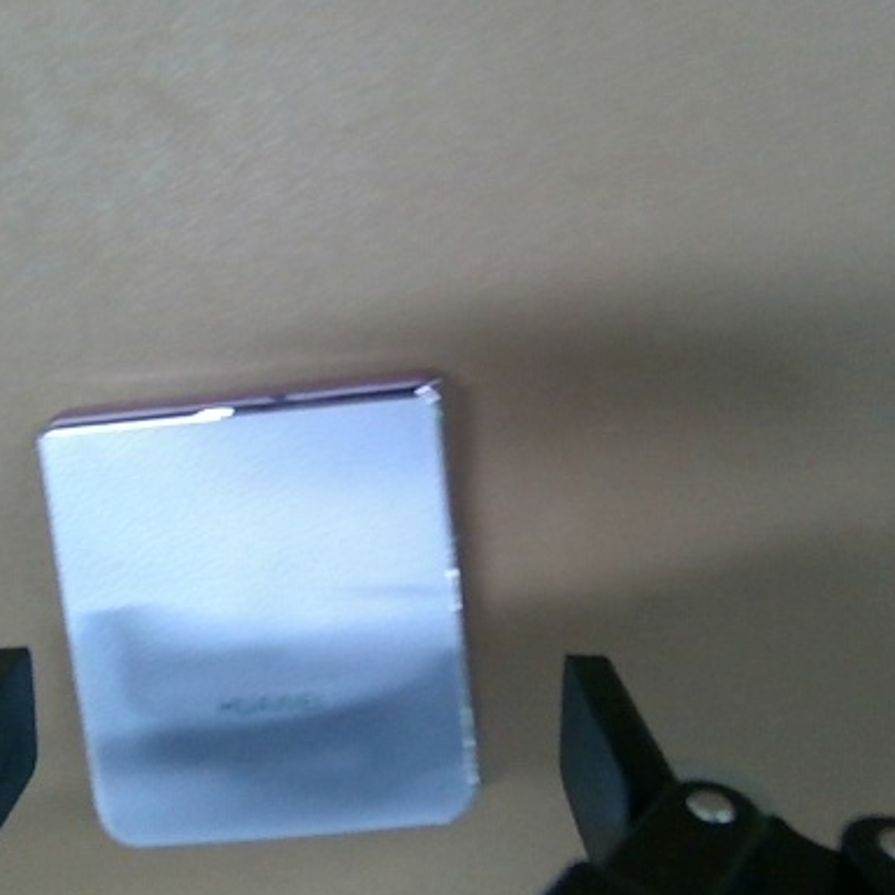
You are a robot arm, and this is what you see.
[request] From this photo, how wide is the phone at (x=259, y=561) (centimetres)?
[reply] 7.5 cm wide.
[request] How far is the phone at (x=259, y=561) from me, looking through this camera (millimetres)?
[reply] Estimated at 168 mm.
